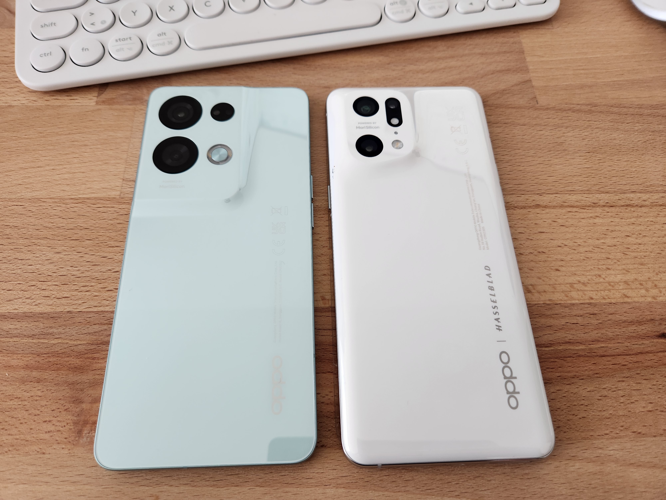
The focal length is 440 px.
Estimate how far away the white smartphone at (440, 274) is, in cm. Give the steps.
Edge pixels: (430, 88), (450, 460)
Physical span across the view ~ 15.2 cm
Span in pixels = sqrt((450 - 430)**2 + (460 - 88)**2) = 373 px
Depth = focal length * physical span / span in pixels = 440 * 15.2 / 373 = 17.9 cm
